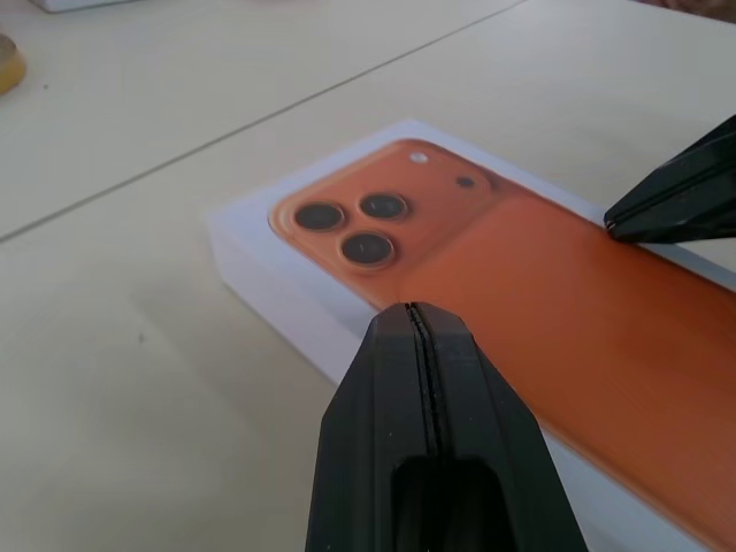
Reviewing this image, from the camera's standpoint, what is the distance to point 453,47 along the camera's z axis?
29.6 cm

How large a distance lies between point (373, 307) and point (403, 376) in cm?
4.6

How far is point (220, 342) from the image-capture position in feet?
0.417

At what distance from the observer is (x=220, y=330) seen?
0.425ft

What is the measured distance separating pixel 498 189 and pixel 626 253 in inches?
1.74

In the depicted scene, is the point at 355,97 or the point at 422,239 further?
the point at 355,97

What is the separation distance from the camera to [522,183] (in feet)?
0.516

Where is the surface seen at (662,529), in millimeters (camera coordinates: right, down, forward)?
(54, 46, 83)

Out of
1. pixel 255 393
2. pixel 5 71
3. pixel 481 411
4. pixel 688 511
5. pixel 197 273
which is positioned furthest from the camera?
pixel 5 71

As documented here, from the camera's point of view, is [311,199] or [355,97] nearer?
[311,199]

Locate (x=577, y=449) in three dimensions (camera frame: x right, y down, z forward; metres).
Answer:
(0.042, 0.034, 0.091)

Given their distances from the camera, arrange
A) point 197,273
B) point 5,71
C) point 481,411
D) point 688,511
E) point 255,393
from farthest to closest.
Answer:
point 5,71
point 197,273
point 255,393
point 688,511
point 481,411

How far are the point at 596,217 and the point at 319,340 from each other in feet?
0.321

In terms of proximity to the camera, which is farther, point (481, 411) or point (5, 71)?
point (5, 71)

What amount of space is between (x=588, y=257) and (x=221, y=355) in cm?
10.9

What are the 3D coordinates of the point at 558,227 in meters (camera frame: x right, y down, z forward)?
(0.059, -0.016, 0.140)

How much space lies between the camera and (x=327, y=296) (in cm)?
11.2

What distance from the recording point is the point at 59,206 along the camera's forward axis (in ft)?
0.536

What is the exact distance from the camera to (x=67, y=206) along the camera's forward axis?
0.537 ft

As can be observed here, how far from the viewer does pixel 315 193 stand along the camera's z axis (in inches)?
5.55

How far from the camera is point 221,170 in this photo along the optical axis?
18.4cm

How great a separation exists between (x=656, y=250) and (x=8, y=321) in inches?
7.54

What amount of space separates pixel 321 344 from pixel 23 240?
11.3 cm
